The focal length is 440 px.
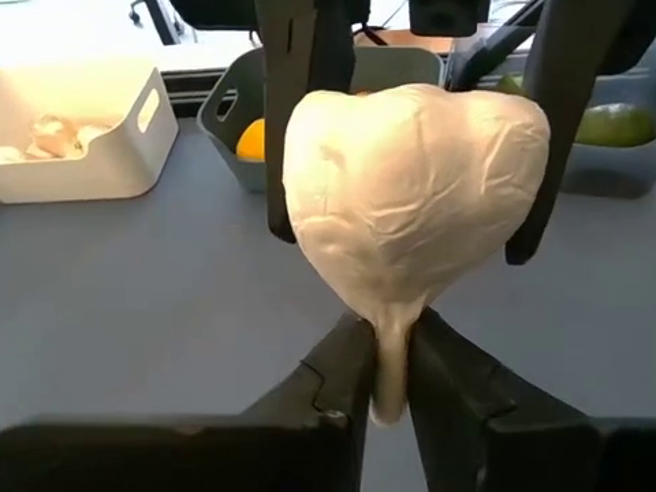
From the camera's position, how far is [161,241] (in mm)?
410

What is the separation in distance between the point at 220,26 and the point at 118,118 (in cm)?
41.6

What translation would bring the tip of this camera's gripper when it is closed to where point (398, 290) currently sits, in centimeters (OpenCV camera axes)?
(-0.1, -1.1, -1.7)

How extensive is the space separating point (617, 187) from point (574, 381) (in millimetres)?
178

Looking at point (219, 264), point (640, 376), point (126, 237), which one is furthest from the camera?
point (126, 237)

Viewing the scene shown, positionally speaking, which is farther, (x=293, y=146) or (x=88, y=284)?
(x=88, y=284)

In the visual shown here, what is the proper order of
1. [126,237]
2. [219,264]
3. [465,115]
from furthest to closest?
[126,237], [219,264], [465,115]

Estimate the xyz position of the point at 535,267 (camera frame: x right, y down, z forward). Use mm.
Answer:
(161, 17, 336)

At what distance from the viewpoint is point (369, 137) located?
0.273 feet

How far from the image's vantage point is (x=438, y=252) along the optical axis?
0.088 m

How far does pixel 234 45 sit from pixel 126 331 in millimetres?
411

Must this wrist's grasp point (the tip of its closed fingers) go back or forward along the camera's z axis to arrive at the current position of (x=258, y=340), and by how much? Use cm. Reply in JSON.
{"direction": "forward", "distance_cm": 22.2}

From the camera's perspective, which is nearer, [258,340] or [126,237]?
[258,340]

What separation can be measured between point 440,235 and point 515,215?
0.054ft

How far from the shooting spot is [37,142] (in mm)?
480

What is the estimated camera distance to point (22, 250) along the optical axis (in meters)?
0.428

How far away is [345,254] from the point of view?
0.295 feet

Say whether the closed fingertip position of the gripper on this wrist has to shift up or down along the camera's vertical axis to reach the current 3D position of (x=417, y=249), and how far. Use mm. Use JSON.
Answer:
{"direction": "up", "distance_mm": 20}

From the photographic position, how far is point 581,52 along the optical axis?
9.2cm

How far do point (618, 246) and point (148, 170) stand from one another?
426 mm

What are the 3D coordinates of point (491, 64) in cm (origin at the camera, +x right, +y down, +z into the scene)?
(16.2, -17.9, 43.1)

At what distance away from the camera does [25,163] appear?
0.417 meters

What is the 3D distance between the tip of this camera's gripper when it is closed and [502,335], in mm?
228

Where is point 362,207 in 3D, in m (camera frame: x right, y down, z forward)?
(0.007, -0.007, 0.084)

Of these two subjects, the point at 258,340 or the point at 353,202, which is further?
the point at 258,340

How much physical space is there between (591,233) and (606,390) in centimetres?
13.4

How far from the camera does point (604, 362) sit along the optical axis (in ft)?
0.927
